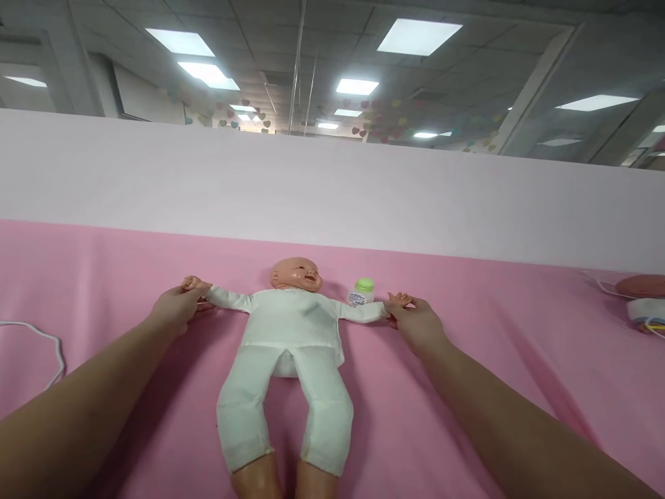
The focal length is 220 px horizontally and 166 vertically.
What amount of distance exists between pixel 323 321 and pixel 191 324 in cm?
26.1

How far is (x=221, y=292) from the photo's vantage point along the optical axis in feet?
1.410

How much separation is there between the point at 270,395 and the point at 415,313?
295 mm

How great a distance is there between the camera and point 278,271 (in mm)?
482

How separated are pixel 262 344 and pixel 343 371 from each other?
14.7cm

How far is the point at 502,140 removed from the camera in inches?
86.66

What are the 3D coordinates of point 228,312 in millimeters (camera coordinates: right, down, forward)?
(-224, 180, 445)

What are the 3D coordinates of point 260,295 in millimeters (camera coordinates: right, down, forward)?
(-151, 128, 444)

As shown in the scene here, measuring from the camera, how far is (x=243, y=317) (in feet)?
1.439

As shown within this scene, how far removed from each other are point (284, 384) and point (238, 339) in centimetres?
12.6

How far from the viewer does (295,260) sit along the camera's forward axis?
50.8 centimetres

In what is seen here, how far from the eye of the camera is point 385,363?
1.303 feet

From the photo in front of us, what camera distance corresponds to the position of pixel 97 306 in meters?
0.383

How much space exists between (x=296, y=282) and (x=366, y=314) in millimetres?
165

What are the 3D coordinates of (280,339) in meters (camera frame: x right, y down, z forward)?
(-0.082, 0.188, 0.339)

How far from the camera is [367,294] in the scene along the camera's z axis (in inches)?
20.51

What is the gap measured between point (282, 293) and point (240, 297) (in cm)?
9.3

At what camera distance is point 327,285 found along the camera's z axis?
24.34 inches
